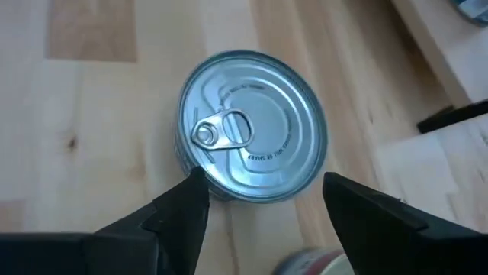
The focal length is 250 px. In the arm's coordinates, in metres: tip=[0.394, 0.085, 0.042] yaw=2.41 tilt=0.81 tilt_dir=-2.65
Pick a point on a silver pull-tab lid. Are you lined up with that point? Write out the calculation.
Silver pull-tab lid: pixel (251, 137)
Where the gripper would land if lowered vertically: (262, 185)
Gap right in the image ~ -0.007 m
Gap up in the image ~ 0.022 m
Image right, in the arm's axes = (cos(yaw), sin(yaw)) = (cos(2.41), sin(2.41)) = (-0.744, 0.668)
Image up, in the arm's axes = (-sin(yaw), cos(yaw)) = (-0.668, -0.744)
Move = gap right * image right + gap up * image up = -0.007 * (-0.744, 0.668) + 0.022 * (-0.668, -0.744) = (-0.009, -0.021) m
Target = tip + move = (0.394, 0.085) + (-0.009, -0.021) = (0.385, 0.064) m
Distance to move = sqrt((-0.009)**2 + (-0.021)**2) = 0.023 m
Lined up (within 0.02 m)? 0.023 >= 0.02, so no
